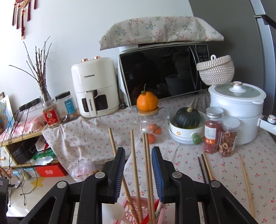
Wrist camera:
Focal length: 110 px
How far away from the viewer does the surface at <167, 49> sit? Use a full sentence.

The image puts the surface at <167, 49> at a depth of 50.8 cm.

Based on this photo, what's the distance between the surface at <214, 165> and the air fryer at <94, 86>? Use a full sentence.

A straight line from the surface at <214, 165> to the air fryer at <94, 86> would be 59.0 cm long.

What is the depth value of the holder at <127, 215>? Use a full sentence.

From where the picture was taken, the holder at <127, 215> is about 18.3 cm away.

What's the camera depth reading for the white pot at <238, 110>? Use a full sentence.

The white pot at <238, 110> sits 29.8 cm from the camera.

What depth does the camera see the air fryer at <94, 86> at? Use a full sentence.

The image puts the air fryer at <94, 86> at a depth of 57.5 cm.

